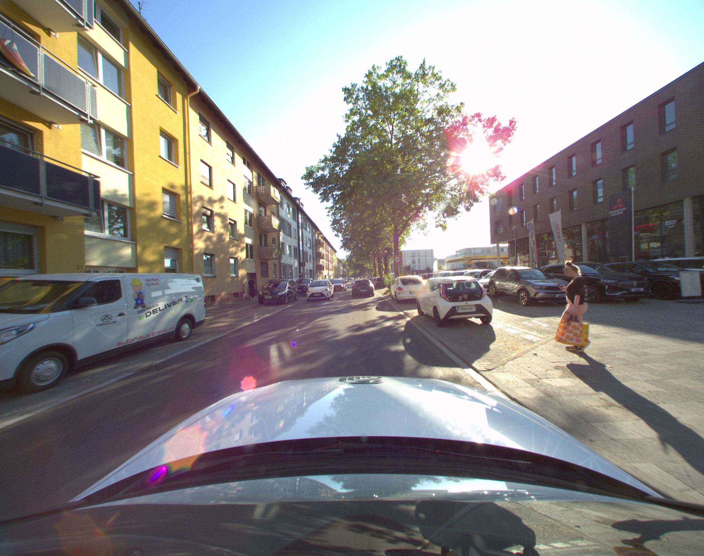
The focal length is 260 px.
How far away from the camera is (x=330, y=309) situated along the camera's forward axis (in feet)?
44.9

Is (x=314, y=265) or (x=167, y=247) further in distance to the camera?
(x=314, y=265)

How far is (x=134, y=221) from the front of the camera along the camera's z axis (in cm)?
1095

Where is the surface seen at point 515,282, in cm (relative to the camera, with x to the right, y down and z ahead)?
(699, 28, 1163)

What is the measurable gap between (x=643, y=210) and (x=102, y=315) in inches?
1202

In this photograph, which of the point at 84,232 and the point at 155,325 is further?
the point at 84,232

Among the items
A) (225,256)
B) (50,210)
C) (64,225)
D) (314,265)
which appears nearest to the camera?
(50,210)

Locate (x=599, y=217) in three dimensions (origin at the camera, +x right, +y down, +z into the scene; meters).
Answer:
(20.47, -4.92, 22.21)

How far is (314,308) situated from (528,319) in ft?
32.2

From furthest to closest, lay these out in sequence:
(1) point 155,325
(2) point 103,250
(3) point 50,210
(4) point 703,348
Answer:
1. (2) point 103,250
2. (3) point 50,210
3. (1) point 155,325
4. (4) point 703,348

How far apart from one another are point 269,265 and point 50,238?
19.0 m

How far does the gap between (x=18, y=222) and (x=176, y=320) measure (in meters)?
5.02

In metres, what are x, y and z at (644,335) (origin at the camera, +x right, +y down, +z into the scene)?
(6.13, 1.24, 5.61)

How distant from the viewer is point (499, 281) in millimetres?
12899

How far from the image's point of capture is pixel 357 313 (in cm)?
1160

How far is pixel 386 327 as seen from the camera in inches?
332

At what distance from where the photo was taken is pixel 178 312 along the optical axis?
7.22 meters

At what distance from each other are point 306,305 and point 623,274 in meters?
15.5

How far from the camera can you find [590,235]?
28.5 meters

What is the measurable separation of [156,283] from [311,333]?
13.5 feet

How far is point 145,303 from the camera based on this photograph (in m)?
6.14

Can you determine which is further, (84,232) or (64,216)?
(84,232)

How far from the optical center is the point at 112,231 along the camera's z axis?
1026 centimetres
